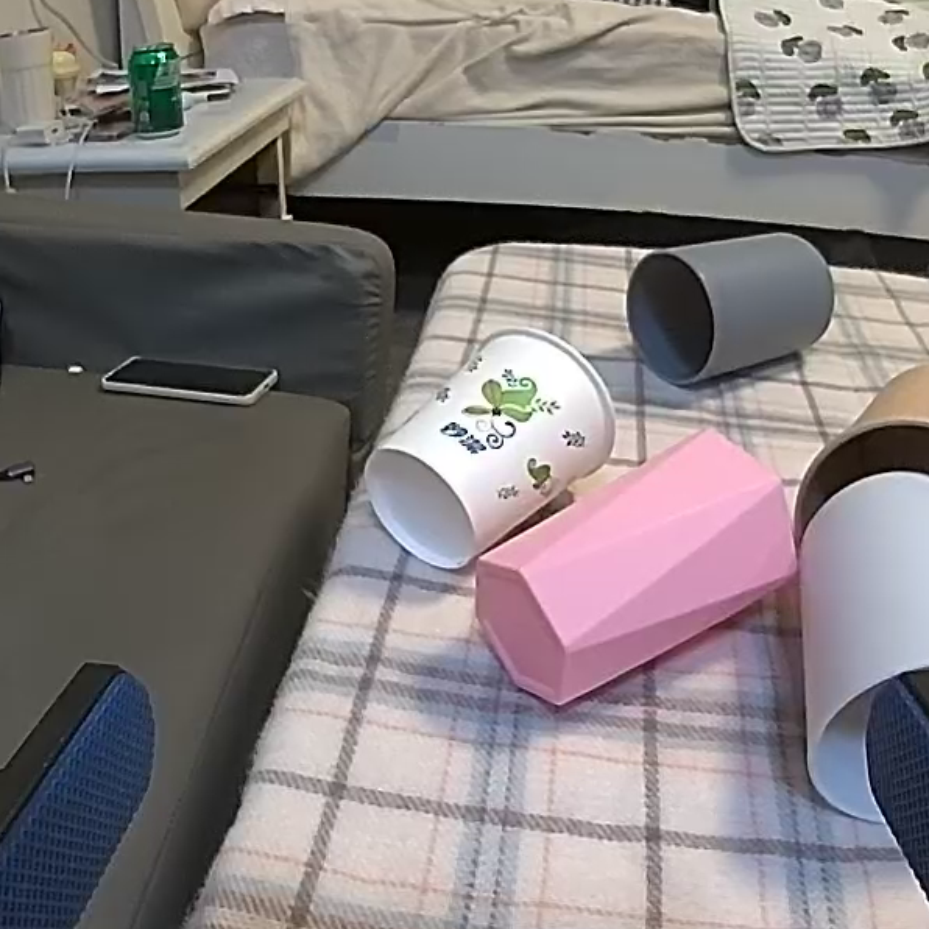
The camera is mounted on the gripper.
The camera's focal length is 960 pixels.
Suppose a sheet of paper hides the photo's left half. Would most of the phone be hidden?
1: yes 2: no
=> 1: yes
In which direction, leftward or rightward from the camera, would a sideways sweep of the grey cup at (719, 307) bring it into contact with the white cup at (512, 426)?
1: leftward 2: rightward
=> 1: leftward
Which vertical edge of the picture, left or right, is nearest to the phone?
1: left 2: right
=> 1: left
If the phone were perfectly sharp in this shot, would any blur on the white cup at (512, 426) come from it being in front of the focus or behind the focus?
1: behind the focus 2: in front of the focus
=> 2: in front of the focus
With image x growing to the right, if the target is the grey cup at (719, 307) and the gripper is at the white cup at (512, 426), is the error (target x minus gripper x) negative or positive?
1: negative 2: positive
=> 2: positive
If the camera were level and pointing due south, would the pink box at (685, 540) be toward the east or west?
1: west 2: east
=> 1: west
